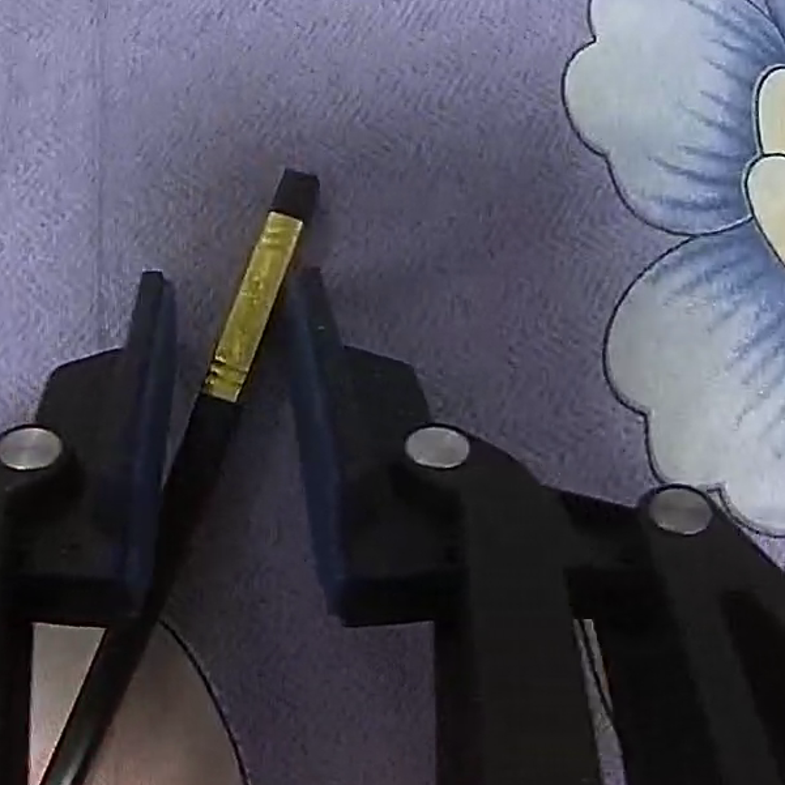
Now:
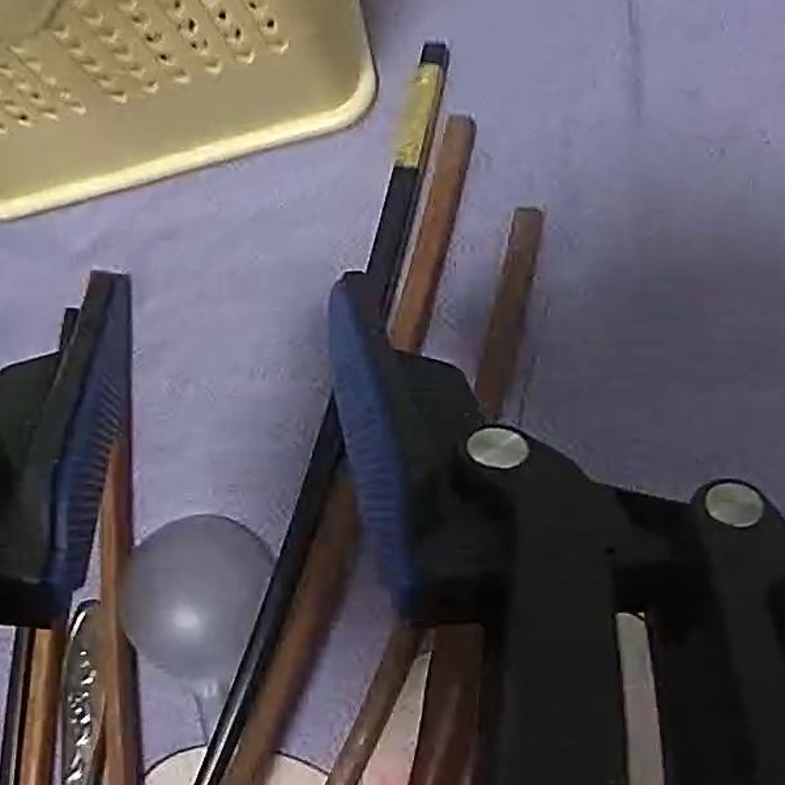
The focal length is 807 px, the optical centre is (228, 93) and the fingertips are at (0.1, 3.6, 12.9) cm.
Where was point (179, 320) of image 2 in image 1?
out of view
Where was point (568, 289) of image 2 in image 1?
[16, 203]
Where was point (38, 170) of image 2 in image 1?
out of view
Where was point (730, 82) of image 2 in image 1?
out of view
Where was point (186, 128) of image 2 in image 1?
out of view
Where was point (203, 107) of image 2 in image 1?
out of view
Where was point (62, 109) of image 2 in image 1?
out of view
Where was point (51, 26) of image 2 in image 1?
out of view
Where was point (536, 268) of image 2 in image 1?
out of view
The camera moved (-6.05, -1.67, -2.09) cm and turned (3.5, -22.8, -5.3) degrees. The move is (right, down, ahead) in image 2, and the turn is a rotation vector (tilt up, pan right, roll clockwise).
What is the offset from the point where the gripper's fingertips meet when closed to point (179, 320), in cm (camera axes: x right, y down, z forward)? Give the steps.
Match in image 1: out of view, so can't triangulate
Depth ≈ 20.6 cm
Right of the camera ≈ -1.3 cm
Down from the camera ≈ 6.0 cm
Offset = (right, down, depth) - fingertips = (-1.3, 6.0, 20.6) - (0.1, 3.6, 12.9) = (-1.4, 2.4, 7.7) cm
Between the fingers? no
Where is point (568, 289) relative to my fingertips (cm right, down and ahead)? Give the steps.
Match in image 1: (16, 203)
Lens distortion: too large to triangulate
Depth ≈ 16.9 cm
Right of the camera ≈ 7.8 cm
Down from the camera ≈ 4.5 cm
Offset = (right, down, depth) - fingertips = (7.8, 4.5, 16.9) - (0.1, 3.6, 12.9) = (7.7, 0.9, 4.0) cm
Between the fingers? no
